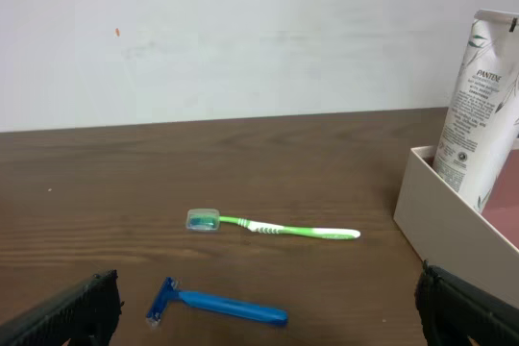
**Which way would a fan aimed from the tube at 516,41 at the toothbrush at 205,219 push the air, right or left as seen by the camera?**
left

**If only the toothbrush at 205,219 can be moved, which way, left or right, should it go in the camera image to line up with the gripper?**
right

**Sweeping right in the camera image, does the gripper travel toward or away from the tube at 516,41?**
toward

